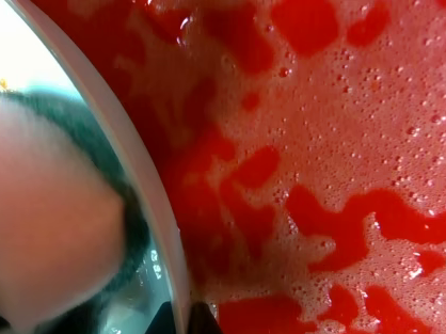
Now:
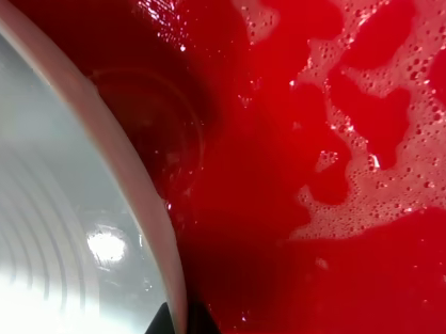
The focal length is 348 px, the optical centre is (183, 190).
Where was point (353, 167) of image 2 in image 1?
[237, 253]
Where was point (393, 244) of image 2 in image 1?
[263, 315]
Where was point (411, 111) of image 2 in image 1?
[275, 224]
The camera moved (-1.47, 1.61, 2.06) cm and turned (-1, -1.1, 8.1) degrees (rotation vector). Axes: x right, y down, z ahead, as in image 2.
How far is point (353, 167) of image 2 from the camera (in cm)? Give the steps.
Match in image 1: (237, 253)
Lens distortion: small
With the camera's turn undone = (237, 253) rotated by (1, 1.1, -8.1) degrees = (252, 238)
Disparity in x = 252 - 353 = -101 px
Pixels from centre = 252 - 183 = 69 px
Depth = (focal length * move right - pixels from centre * move ahead) / disparity = (348 * (-1.47) - 69 * 2.06) / (-101) = (-511.56 - 142.14) / (-101) = -653.7 / (-101) = 6.5 cm
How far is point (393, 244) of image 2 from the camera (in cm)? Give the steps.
Match in image 1: (263, 315)
Lens distortion: small
With the camera's turn undone = (263, 315) rotated by (1, 1.1, -8.1) degrees = (286, 296)
Disparity in x = 286 - 393 = -107 px
Pixels from centre = 286 - 183 = 103 px
Depth = (focal length * move right - pixels from centre * move ahead) / disparity = (348 * (-1.47) - 103 * 2.06) / (-107) = (-511.56 - 212.18) / (-107) = -723.74 / (-107) = 6.8 cm
